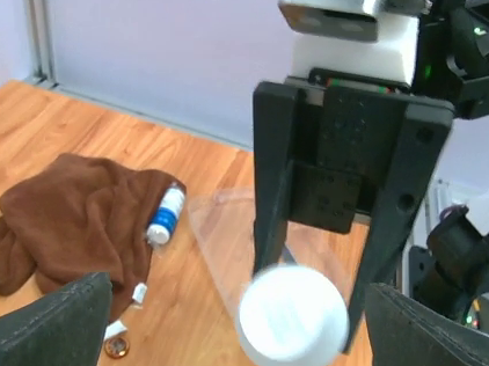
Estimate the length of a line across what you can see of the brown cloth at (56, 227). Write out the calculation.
True size ≈ 18.4 cm
Endpoints: (2, 215), (150, 248)
Size in pixels = √((150 − 2)² + (248 − 215)²) = 152 px
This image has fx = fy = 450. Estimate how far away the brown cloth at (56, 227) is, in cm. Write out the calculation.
Distance = focal length × true size / size in pixels = 450 × 18.4 / 152 = 54.5 cm
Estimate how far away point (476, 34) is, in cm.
29.0
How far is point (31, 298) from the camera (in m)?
0.521
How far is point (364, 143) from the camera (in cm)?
23.0
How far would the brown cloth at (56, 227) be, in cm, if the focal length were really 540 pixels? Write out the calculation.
Distance = focal length × true size / size in pixels = 540 × 18.4 / 152 = 65.4 cm
